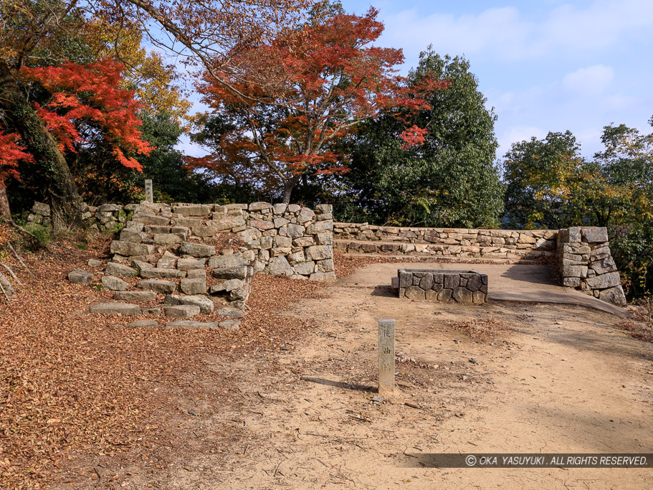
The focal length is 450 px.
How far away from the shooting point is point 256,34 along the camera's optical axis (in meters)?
8.61

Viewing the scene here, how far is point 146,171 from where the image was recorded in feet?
46.7

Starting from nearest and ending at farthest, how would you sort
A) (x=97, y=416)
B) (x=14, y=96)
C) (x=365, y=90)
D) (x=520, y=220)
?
(x=97, y=416) < (x=14, y=96) < (x=365, y=90) < (x=520, y=220)

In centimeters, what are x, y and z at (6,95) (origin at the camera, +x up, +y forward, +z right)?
(312, 931, -671)

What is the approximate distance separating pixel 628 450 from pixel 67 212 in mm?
11073

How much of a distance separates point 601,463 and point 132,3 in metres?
9.73

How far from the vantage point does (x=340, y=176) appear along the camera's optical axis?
609 inches

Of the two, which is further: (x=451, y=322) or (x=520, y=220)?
(x=520, y=220)

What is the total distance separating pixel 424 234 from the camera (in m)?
14.7

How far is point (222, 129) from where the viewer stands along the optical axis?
15274 millimetres

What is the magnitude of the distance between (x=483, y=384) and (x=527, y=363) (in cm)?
114

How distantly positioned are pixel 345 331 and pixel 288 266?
4.06 meters

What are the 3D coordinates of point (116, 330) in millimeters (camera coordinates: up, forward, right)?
(-1163, 6075, -2863)

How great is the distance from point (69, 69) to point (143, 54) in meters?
9.51

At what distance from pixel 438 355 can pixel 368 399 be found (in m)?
1.76

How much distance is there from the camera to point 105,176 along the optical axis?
1298 cm

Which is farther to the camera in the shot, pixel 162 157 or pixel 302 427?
pixel 162 157

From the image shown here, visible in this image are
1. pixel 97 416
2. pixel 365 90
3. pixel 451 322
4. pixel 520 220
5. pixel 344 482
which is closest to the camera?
pixel 344 482

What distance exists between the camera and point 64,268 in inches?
316

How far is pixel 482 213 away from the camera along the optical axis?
15.8m

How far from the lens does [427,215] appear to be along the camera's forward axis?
15.3 metres

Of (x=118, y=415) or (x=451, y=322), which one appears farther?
(x=451, y=322)

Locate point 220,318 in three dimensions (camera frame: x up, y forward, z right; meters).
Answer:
(-1.15, 6.97, -1.65)
